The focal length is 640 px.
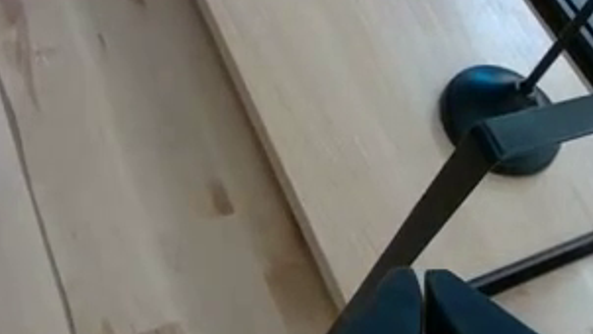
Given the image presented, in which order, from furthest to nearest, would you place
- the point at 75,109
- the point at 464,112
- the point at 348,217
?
the point at 75,109, the point at 464,112, the point at 348,217

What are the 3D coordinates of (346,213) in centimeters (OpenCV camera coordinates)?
(2.3, 2.1, 28.8)

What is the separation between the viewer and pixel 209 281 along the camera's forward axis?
30.6 cm

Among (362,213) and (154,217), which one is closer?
(362,213)

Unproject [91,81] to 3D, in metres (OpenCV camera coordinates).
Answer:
(-0.107, -0.045, 0.356)

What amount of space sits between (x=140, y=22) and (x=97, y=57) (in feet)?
0.12

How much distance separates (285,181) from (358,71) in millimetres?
78

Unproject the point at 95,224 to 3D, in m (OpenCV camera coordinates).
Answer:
(-0.093, 0.028, 0.312)

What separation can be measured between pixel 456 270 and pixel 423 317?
0.675 ft

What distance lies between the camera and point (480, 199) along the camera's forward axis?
302 mm

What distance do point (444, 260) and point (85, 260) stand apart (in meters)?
0.16

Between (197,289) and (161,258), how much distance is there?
23 millimetres

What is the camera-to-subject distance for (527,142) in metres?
0.15

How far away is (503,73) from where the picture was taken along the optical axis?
1.086 ft

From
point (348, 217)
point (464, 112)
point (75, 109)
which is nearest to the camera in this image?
point (348, 217)

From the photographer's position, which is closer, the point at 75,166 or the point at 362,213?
the point at 362,213

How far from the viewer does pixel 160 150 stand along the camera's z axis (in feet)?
1.12

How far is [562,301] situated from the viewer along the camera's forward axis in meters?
0.34

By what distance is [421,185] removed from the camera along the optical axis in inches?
11.94

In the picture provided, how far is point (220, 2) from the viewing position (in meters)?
0.34

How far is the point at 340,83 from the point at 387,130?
0.04m

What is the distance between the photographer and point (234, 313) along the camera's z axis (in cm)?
29.9

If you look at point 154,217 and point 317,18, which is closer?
point 154,217
